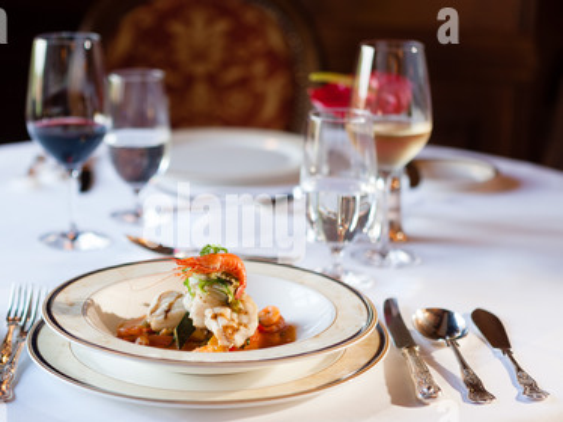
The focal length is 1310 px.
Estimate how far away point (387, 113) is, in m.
1.40
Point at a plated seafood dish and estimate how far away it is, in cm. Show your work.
Pixel: (209, 311)
Opposite edges: (119, 326), (277, 308)
Span in the image = √((277 - 119)² + (326 - 308)²) = 159 px
Real span ≈ 12.6 cm
Distance = focal length × real span / span in the image = 1310 × 12.6 / 159 = 103.8 cm
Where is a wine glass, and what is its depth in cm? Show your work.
Pixel: (393, 122)
Opposite edges: (393, 41), (393, 264)
Span in the image = 264 - 41 = 223 px
Real span ≈ 23.8 cm
Distance = focal length × real span / span in the image = 1310 × 23.8 / 223 = 139.8 cm
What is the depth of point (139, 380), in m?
0.99
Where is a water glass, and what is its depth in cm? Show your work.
Pixel: (339, 183)
Opposite edges: (339, 109), (340, 279)
Span in the image = √((340 - 339)² + (279 - 109)²) = 170 px
Real span ≈ 16.2 cm
Distance = focal length × real span / span in the image = 1310 × 16.2 / 170 = 124.8 cm
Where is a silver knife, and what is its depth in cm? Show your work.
Pixel: (410, 353)
Opposite edges: (386, 300), (432, 400)
Span in the image = √((432 - 386)² + (400 - 300)²) = 110 px
Real span ≈ 8.9 cm
Distance = focal length × real span / span in the image = 1310 × 8.9 / 110 = 106.0 cm
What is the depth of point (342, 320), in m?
1.04
